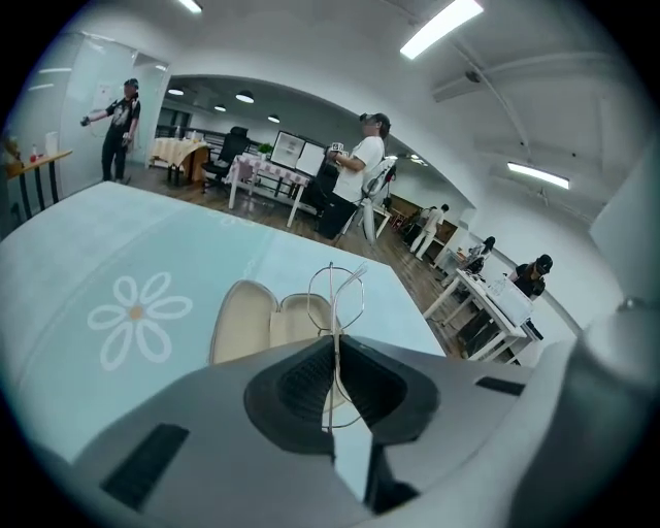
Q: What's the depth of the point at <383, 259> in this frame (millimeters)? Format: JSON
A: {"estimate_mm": 2864}
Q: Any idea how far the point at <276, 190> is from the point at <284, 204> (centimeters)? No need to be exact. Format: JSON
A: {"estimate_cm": 32}
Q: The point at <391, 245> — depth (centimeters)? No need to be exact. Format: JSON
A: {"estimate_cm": 388}
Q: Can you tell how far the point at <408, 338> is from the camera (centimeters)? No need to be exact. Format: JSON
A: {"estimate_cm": 31}
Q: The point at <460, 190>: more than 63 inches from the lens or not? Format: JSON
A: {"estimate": true}
